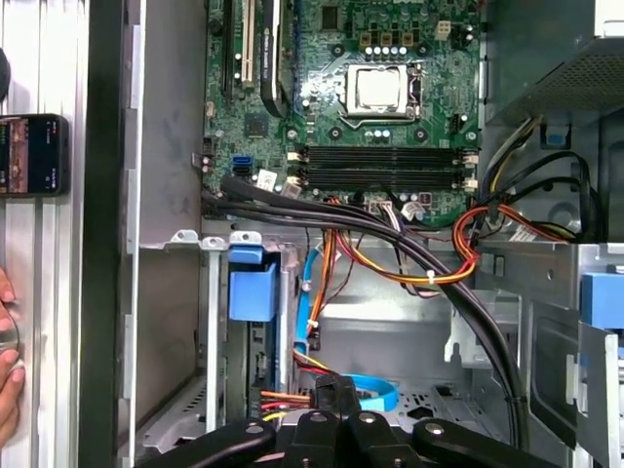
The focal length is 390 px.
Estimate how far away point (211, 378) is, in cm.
21.2
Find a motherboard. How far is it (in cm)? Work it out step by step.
Pixel: (345, 99)
Endpoints: (206, 110), (477, 112)
Size in the image = √((477 - 206)² + (112 - 110)²) = 271 px
Physical size ≈ 24.2 cm
Distance = focal length × physical size / size in the image = 390 × 24.2 / 271 = 34.8 cm
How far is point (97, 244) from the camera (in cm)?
19.6
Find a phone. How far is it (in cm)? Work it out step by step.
Pixel: (33, 138)
Endpoints: (34, 114), (34, 196)
Size in the image = 196 - 114 = 82 px
Physical size ≈ 7.9 cm
Distance = focal length × physical size / size in the image = 390 × 7.9 / 82 = 37.6 cm
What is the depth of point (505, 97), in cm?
30.5
